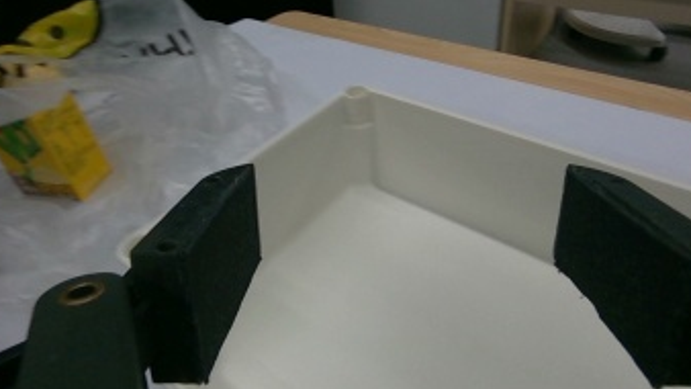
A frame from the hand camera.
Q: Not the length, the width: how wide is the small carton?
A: 7.1 cm
